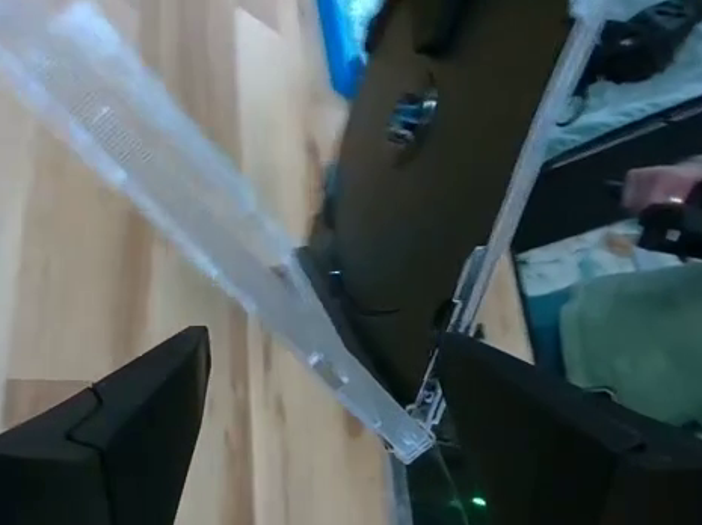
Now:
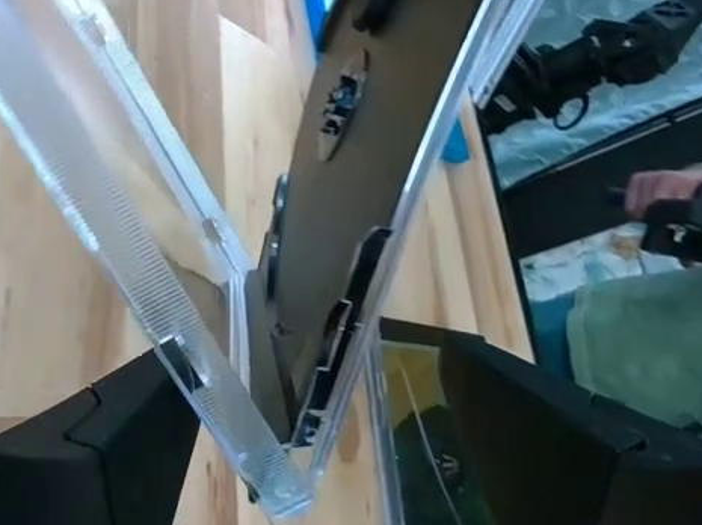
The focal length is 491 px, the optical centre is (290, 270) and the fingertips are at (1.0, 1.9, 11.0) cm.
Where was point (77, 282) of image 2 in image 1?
[109, 264]
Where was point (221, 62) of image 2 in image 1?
[236, 48]
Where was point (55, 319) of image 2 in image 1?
[87, 294]
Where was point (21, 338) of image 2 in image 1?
[58, 311]
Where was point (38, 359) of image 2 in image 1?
[73, 330]
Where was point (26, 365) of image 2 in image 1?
[63, 335]
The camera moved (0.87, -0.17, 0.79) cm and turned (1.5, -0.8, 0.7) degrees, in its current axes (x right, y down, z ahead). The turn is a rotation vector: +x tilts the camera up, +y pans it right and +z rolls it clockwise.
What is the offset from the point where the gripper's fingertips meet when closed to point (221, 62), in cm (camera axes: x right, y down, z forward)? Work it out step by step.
In image 1: (236, 48)
Lens distortion: small
Corrected for the turn = (236, 48) rotated by (-1.5, 0.8, -0.7) degrees = (241, 64)
Shift in x = 241 - 221 = 20 px
Pixels from centre = 241 - 290 = -49 px
Depth = (focal length * move right - pixels from centre * move ahead) / shift = (491 * 0.87 - (-49) * 0.79) / 20 = (427.17 - (-38.71)) / 20 = 465.88 / 20 = 23.3 cm
Right of the camera = (x - centre x) * depth / focal length = (221 - 290) * 23.3 / 491 = -3.3 cm
Down from the camera = (y - centre y) * depth / focal length = (62 - 270) * 23.3 / 491 = -9.9 cm
From the fingertips = (right, down, depth) - fingertips = (-3.3, -9.9, 23.3) - (1.0, 1.9, 11.0) = (-4.3, -11.8, 12.3) cm
Would the fingertips close on that exact spot? no
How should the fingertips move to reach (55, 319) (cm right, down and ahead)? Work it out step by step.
In image 1: (87, 294)
Lens distortion: small
Corrected for the turn = (87, 294) rotated by (-1.5, 0.8, -0.7) degrees = (95, 309)
Shift in x = 95 - 55 = 40 px
Pixels from centre = 95 - 290 = -195 px
Depth = (focal length * move right - pixels from centre * move ahead) / shift = (491 * 0.87 - (-195) * 0.79) / 40 = (427.17 - (-154.05)) / 40 = 581.22 / 40 = 14.5 cm
Right of the camera = (x - centre x) * depth / focal length = (55 - 290) * 14.5 / 491 = -6.9 cm
Down from the camera = (y - centre y) * depth / focal length = (319 - 270) * 14.5 / 491 = 1.4 cm
From the fingertips = (right, down, depth) - fingertips = (-6.9, 1.4, 14.5) - (1.0, 1.9, 11.0) = (-7.9, -0.5, 3.5) cm
Would the fingertips close on that exact spot? no
